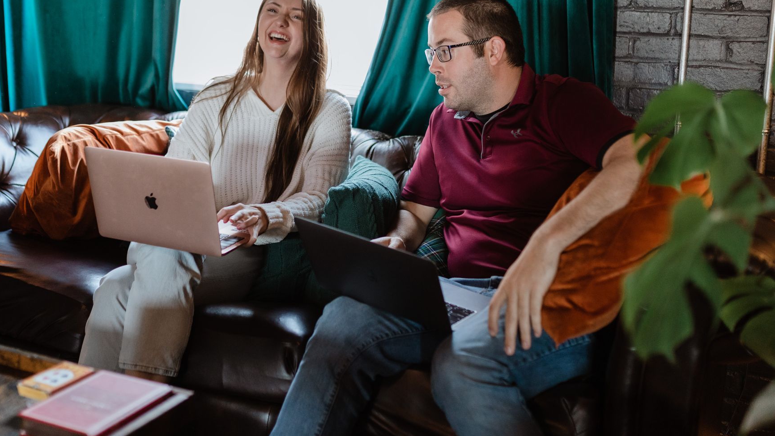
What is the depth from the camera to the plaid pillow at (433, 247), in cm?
177.3
